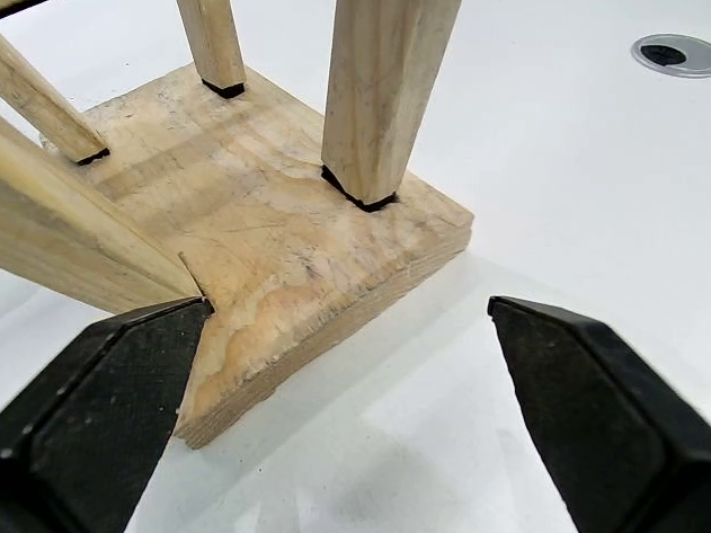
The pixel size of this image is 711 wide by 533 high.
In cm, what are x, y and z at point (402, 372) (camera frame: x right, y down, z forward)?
(1.9, 4.3, 13.7)

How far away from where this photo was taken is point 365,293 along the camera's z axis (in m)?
0.132

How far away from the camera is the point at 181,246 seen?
0.502 ft

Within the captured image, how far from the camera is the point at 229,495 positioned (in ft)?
0.382

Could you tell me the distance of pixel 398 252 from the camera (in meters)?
0.141

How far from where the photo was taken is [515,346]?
87 millimetres

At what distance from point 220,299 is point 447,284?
99 mm

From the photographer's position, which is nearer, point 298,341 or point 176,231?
point 298,341

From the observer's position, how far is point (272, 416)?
13.1 centimetres

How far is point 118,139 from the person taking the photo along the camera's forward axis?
0.209m

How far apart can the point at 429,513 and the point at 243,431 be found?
7.3 cm

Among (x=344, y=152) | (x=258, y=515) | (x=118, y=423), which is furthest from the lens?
(x=344, y=152)

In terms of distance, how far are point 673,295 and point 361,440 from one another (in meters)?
0.145

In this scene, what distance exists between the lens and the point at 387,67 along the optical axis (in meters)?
0.112

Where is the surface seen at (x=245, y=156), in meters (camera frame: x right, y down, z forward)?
(-0.060, -0.060, 0.189)

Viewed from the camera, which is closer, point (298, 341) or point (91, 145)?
point (298, 341)

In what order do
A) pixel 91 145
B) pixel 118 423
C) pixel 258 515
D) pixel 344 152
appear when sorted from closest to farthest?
pixel 118 423
pixel 258 515
pixel 344 152
pixel 91 145

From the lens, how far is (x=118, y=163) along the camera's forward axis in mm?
195

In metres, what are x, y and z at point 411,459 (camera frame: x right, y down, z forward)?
(0.020, 0.069, 0.119)

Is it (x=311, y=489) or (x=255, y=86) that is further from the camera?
(x=255, y=86)

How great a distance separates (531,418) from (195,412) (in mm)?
100

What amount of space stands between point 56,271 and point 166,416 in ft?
0.161

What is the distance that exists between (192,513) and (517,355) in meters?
0.120
